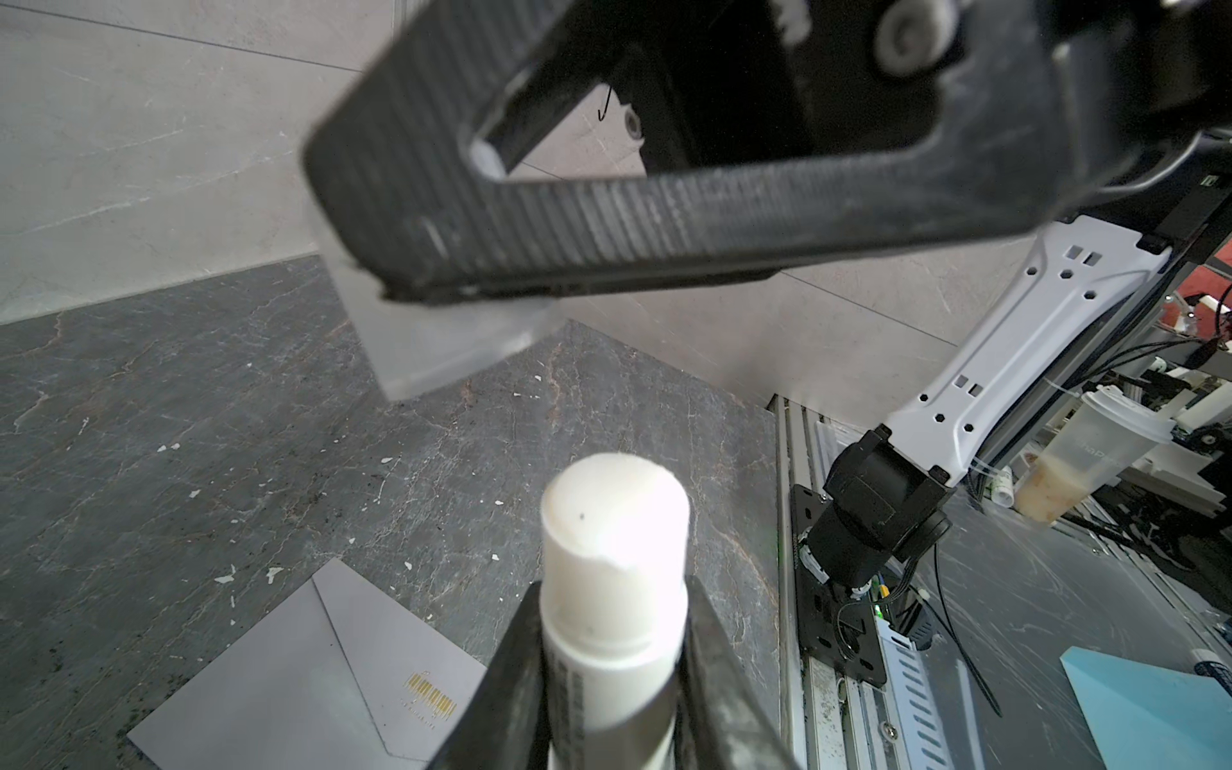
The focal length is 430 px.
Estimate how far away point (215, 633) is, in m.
0.249
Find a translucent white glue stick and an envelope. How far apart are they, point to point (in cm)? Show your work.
Translucent white glue stick: at (613, 600), depth ≈ 5.9 cm
Envelope: at (344, 685), depth ≈ 24.6 cm
Gap across the image ≈ 21.0 cm
Depth gap = 24.6 - 5.9 = 18.7 cm
Total distance = sqrt(gap across the image^2 + depth gap^2) = sqrt(21.0^2 + 18.7^2) = 28.1 cm
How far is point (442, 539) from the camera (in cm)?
33.7
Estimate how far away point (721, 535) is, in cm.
42.9
